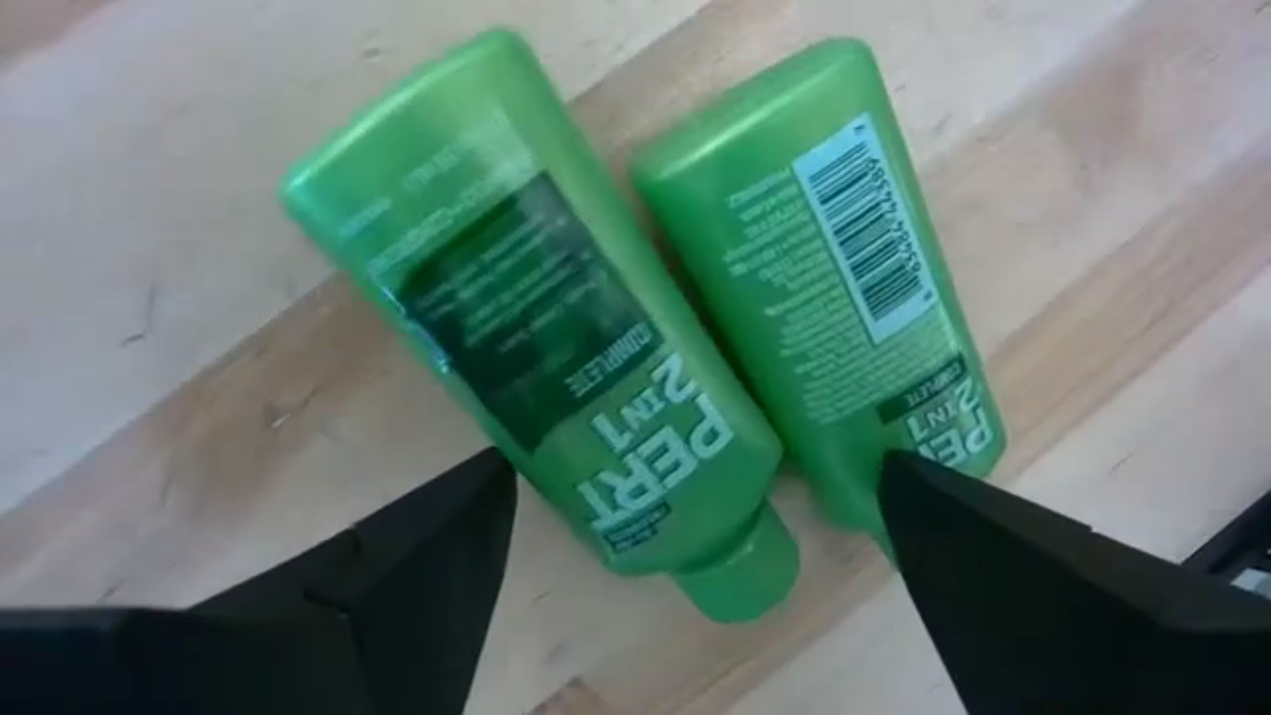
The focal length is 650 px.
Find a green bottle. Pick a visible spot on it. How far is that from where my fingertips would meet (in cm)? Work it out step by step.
Where the fingertips would meet: pixel (700, 476), depth ≈ 11.0 cm
Green bottle: pixel (457, 199), depth ≈ 7.4 cm
Ahead = object depth - fingertip depth = 7.4 - 11.0 = -3.6 cm
Right of the fingertips ≈ -3.1 cm
Down from the fingertips ≈ -3.8 cm
Straight-line distance = √(ahead² + right² + down²) = √((-3.6)² + (-3.1)² + (-3.8)²) = 6.1 cm
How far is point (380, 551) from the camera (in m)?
0.069
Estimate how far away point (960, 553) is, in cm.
8.4
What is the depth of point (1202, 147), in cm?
14.6
